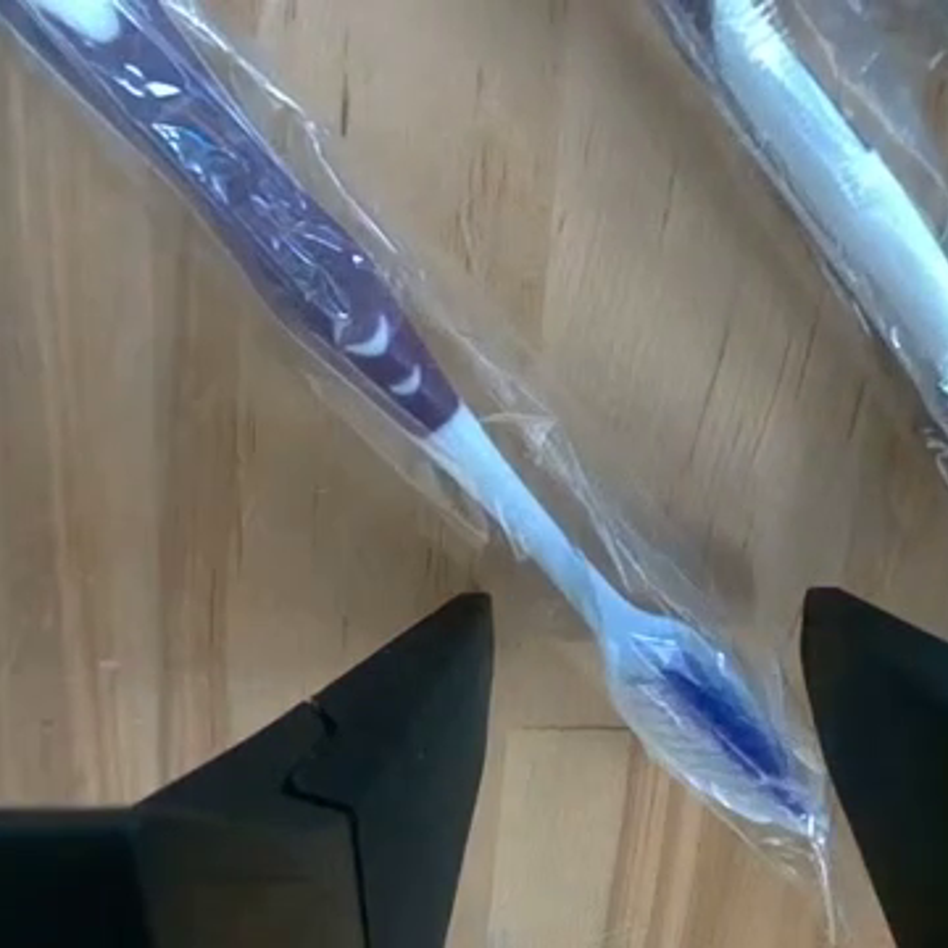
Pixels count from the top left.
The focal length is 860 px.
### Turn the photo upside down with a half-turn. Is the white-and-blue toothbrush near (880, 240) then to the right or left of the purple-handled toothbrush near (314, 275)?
left

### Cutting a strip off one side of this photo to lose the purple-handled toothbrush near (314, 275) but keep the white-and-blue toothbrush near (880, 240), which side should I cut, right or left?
left

